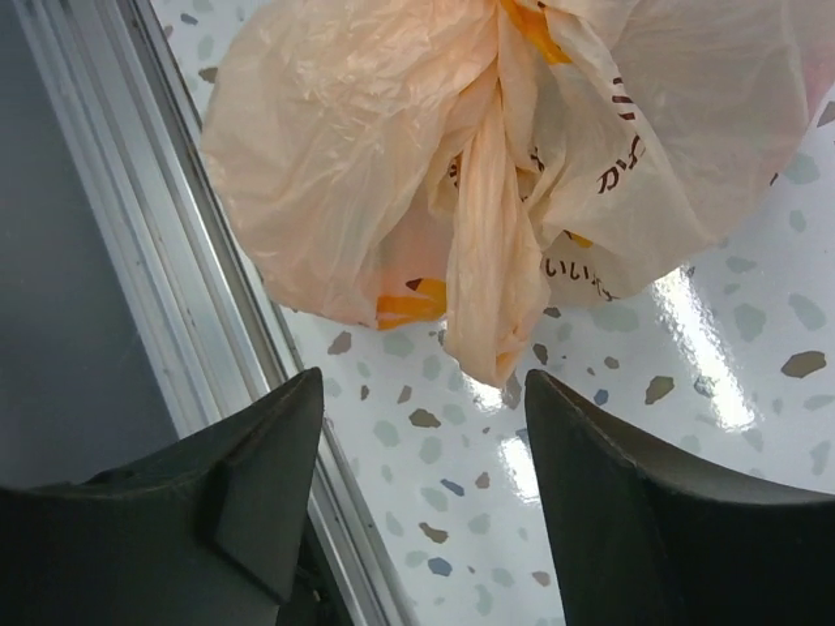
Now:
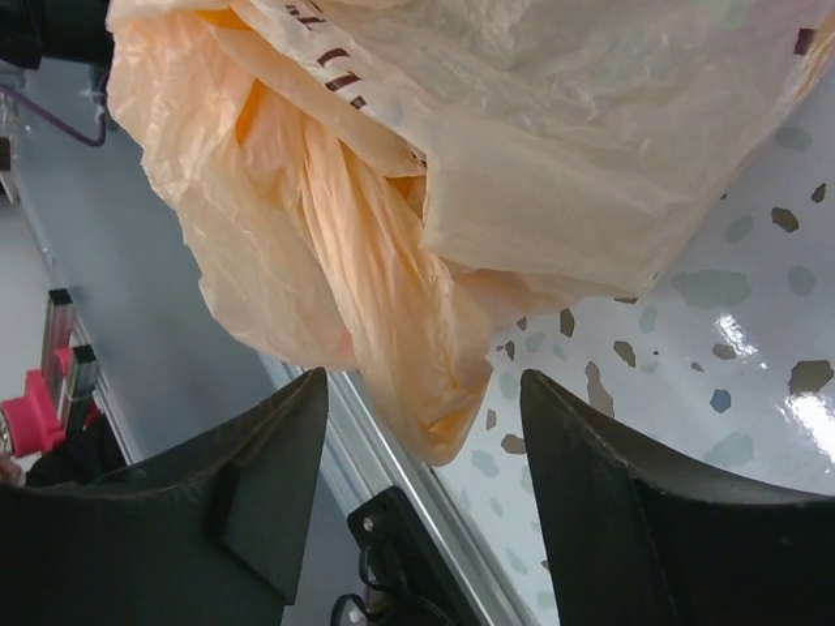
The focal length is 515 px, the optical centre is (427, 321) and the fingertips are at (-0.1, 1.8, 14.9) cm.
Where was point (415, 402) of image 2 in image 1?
[497, 337]
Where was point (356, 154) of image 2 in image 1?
[512, 145]
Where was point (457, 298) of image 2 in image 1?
[541, 268]
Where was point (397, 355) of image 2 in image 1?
[500, 296]
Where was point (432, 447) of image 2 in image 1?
[497, 378]
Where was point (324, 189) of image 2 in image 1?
[488, 158]
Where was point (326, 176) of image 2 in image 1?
[493, 151]
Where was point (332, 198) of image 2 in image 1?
[491, 167]
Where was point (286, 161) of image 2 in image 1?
[473, 123]
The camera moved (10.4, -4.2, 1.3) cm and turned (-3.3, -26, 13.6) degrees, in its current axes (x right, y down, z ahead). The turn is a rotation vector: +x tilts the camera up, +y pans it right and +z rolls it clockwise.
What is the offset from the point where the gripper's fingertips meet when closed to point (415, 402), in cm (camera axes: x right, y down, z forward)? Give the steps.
Same point in image 1: (497, 337)
Lens distortion: small
Without the rotation = (497, 337) rotated by (3.3, 26, -13.6) degrees = (767, 255)
Disparity in x = 767 − 415 = 352 px
Pixels from centre = 767 − 427 = 340 px
Depth = (focal length × move right − pixels from centre × move ahead) ÷ disparity = (515 × 10.4 − 340 × 1.3) ÷ 352 = (5356 − 442) ÷ 352 = 4914 ÷ 352 = 14.0 cm
Right of the camera = (x − centre x) × depth ÷ focal length = (415 − 427) × 14.0 ÷ 515 = -0.3 cm
Down from the camera = (y − centre y) × depth ÷ focal length = (402 − 321) × 14.0 ÷ 515 = 2.2 cm
From the fingertips = (right, down, depth) − fingertips = (-0.3, 2.2, 14.0) − (-0.1, 1.8, 14.9) = (-0.2, 0.4, -0.9) cm
If I closed now, would that point be between the fingertips? yes
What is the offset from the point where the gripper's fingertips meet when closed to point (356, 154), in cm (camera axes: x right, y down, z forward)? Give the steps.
Same point in image 1: (512, 145)
Lens distortion: small
Without the rotation = (512, 145) rotated by (3.3, 26, -13.6) degrees = (733, 24)
Disparity in x = 733 − 356 = 377 px
Pixels from centre = 733 − 427 = 306 px
Depth = (focal length × move right − pixels from centre × move ahead) ÷ disparity = (515 × 10.4 − 306 × 1.3) ÷ 377 = (5356 − 397.8) ÷ 377 = 4958.2 ÷ 377 = 13.2 cm
Right of the camera = (x − centre x) × depth ÷ focal length = (356 − 427) × 13.2 ÷ 515 = -1.8 cm
Down from the camera = (y − centre y) × depth ÷ focal length = (154 − 321) × 13.2 ÷ 515 = -4.3 cm
From the fingertips = (right, down, depth) − fingertips = (-1.8, -4.3, 13.2) − (-0.1, 1.8, 14.9) = (-1.7, -6.1, -1.7) cm
If I closed now, would that point be between the fingertips? no
